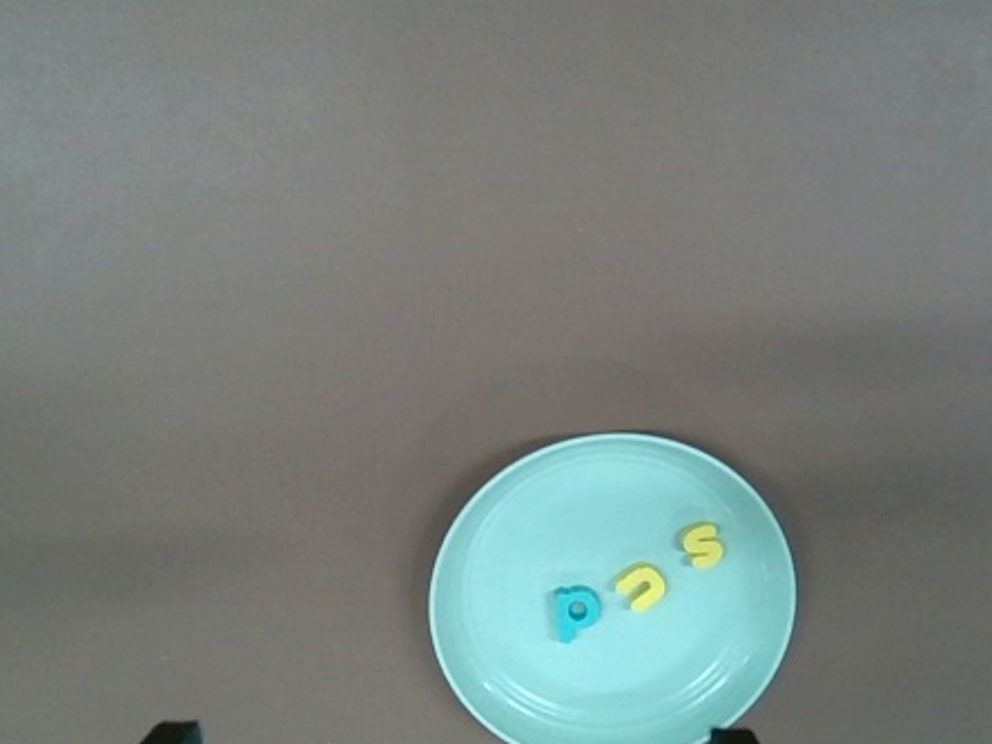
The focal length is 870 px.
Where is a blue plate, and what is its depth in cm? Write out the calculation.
Pixel: (587, 684)
Opposite edges: (431, 601), (794, 601)
Apparent span = 794 - 431 = 363 px
Real span ≈ 19.7 cm
Depth = focal length * real span / apparent span = 870 * 19.7 / 363 = 47.2 cm
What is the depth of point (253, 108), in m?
0.419
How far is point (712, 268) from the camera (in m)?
0.443
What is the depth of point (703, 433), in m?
0.466
